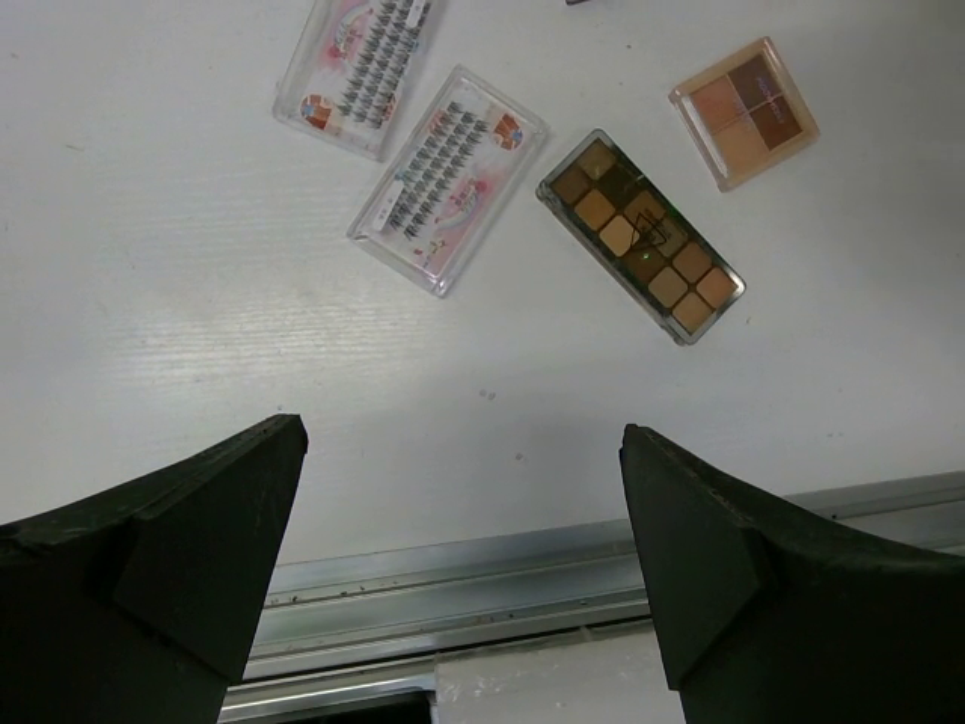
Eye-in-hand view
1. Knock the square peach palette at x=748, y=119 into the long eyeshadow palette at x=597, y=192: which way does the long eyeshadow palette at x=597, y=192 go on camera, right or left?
Left.
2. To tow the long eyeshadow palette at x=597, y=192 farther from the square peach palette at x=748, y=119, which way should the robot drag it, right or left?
Left.
